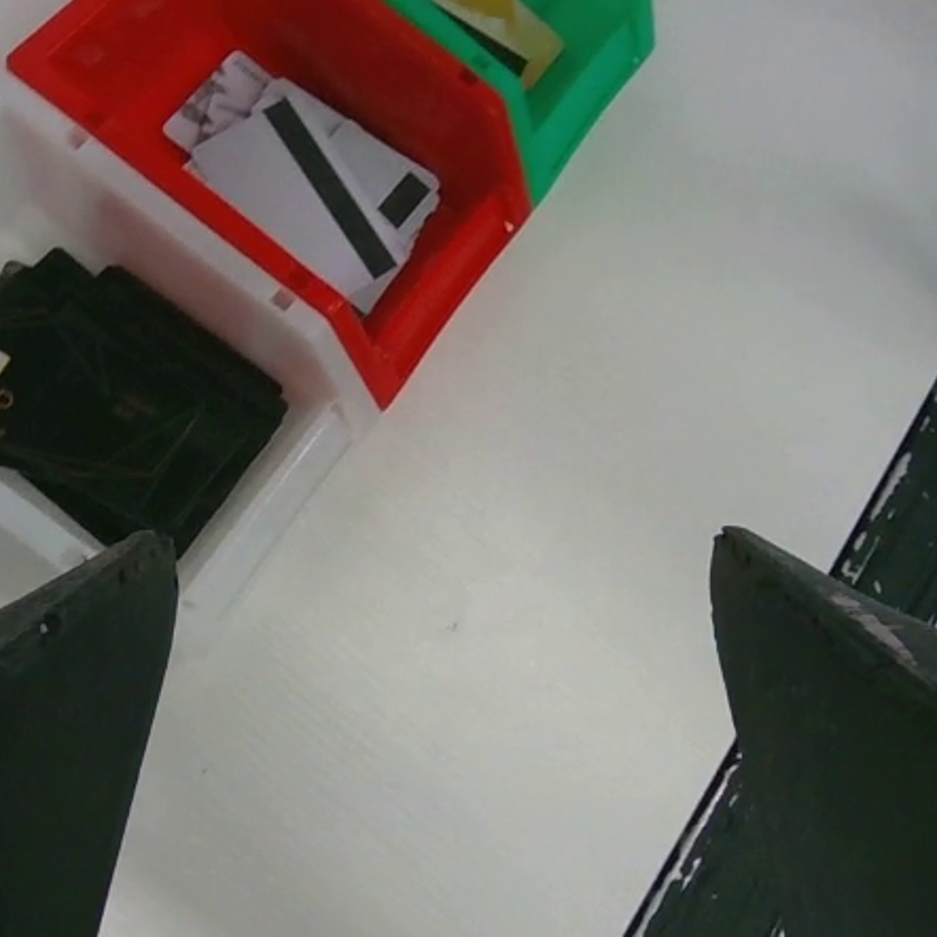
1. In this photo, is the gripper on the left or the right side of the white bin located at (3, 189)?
right
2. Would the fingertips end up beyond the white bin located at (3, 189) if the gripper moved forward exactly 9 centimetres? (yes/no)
no
